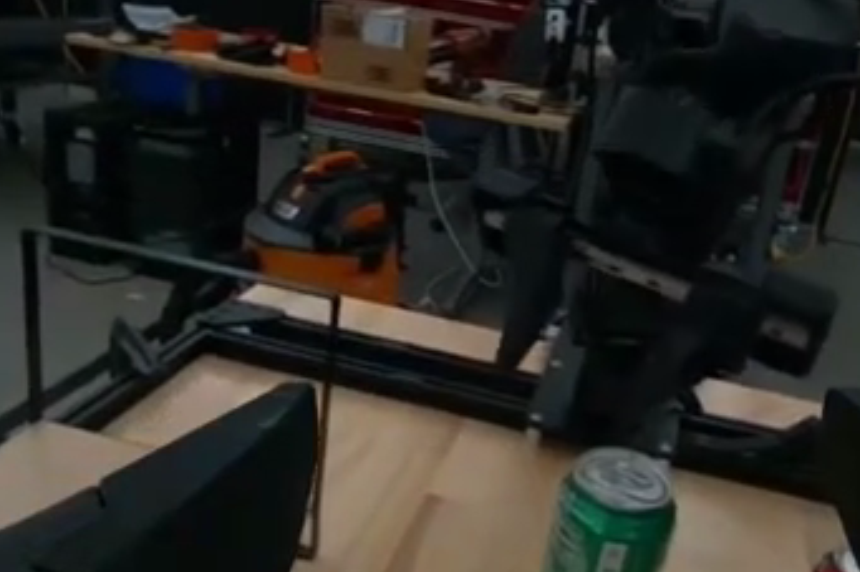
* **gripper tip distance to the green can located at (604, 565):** 33.2 cm.
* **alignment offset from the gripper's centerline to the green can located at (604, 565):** Right by 3.9 cm, down by 22.0 cm.
